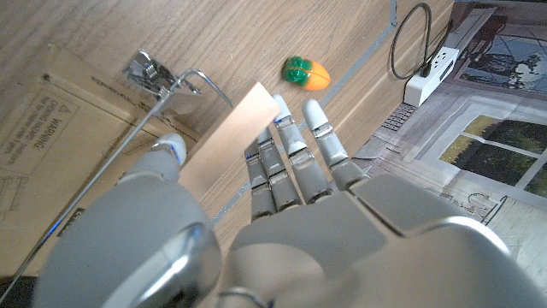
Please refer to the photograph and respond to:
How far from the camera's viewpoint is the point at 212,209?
1.149 ft

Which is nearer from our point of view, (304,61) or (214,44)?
(214,44)

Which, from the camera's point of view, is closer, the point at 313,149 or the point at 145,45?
the point at 145,45

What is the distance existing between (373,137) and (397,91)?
0.13 metres

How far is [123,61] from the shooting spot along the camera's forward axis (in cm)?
18.0

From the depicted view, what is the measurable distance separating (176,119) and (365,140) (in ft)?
1.71

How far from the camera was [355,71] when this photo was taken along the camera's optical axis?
0.38 meters

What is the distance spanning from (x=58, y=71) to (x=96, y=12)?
7.2 cm

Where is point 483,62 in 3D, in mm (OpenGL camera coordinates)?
(581, 239, -517)

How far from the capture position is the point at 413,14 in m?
0.39

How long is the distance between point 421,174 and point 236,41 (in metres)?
0.48

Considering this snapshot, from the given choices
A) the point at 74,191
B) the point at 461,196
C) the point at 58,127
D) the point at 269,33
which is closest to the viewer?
the point at 58,127

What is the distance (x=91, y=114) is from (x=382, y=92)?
0.55 metres

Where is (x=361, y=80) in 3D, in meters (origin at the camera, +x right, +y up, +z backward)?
(0.196, 0.152, -0.405)

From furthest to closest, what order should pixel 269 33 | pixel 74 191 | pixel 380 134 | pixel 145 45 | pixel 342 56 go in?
1. pixel 380 134
2. pixel 342 56
3. pixel 269 33
4. pixel 145 45
5. pixel 74 191

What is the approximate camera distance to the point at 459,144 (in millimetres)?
444

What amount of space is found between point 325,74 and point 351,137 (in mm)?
265

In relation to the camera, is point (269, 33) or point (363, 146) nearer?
point (269, 33)

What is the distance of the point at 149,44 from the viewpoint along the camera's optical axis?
185mm

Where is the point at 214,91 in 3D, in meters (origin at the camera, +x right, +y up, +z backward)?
(-0.070, 0.079, -0.244)

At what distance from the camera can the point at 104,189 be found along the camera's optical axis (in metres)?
0.16

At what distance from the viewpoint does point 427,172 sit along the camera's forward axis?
44.2 cm

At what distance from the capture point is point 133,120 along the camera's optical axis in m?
0.15
